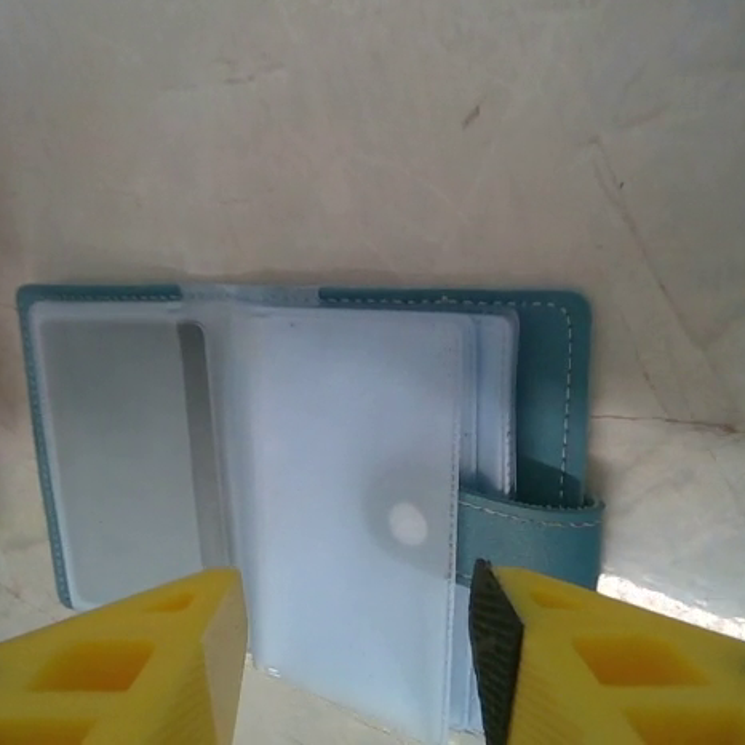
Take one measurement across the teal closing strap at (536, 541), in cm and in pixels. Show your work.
Actual size: about 2.7 cm
Edge pixels: (458, 537), (600, 545)
Apparent size = sqrt((600 - 458)^2 + (545 - 537)^2) = 142 px
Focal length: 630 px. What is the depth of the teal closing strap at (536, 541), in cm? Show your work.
Depth = focal length * actual size / apparent size = 630 * 2.7 / 142 = 12.0 cm
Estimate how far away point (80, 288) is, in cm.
17.2
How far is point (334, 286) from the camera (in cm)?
14.3
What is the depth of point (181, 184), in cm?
15.8
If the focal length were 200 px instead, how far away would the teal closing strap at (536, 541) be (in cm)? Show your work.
Depth = focal length * actual size / apparent size = 200 * 2.7 / 142 = 3.8 cm
